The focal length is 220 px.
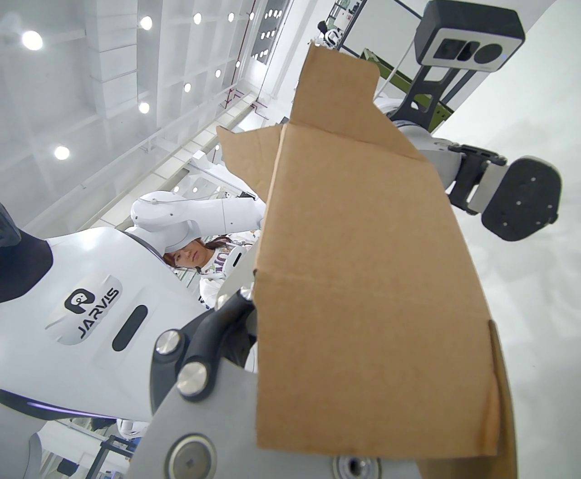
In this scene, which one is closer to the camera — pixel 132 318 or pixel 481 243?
pixel 481 243

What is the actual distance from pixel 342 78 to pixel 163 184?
5.946 meters

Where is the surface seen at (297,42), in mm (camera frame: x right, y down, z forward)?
(298, -4777, 5405)

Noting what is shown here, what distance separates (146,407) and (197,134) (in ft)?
22.406

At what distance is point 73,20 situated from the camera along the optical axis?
9.282 ft

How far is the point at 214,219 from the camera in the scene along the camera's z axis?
487 mm

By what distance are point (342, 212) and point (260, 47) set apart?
25.377ft

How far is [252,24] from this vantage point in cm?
562.3

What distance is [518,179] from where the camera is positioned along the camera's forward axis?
0.449 feet

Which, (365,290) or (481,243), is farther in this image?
(481,243)

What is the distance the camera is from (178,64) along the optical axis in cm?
449.3

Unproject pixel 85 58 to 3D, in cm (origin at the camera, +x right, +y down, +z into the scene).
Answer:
(-337.8, -282.2, 326.6)

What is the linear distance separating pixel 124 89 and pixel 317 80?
18.404 feet

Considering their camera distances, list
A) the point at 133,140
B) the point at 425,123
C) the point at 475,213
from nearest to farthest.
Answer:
the point at 475,213 → the point at 425,123 → the point at 133,140

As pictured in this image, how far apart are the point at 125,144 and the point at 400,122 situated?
18.762 feet

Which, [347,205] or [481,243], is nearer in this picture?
[347,205]

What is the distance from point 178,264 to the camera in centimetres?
92.3

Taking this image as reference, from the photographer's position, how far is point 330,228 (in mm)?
68

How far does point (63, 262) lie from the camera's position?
303 mm

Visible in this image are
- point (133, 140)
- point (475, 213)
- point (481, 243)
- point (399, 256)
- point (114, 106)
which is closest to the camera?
point (399, 256)

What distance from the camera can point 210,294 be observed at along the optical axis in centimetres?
93.9

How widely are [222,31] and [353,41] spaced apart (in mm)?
5675

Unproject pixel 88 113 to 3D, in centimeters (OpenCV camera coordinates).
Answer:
(-364.6, -208.4, 371.6)
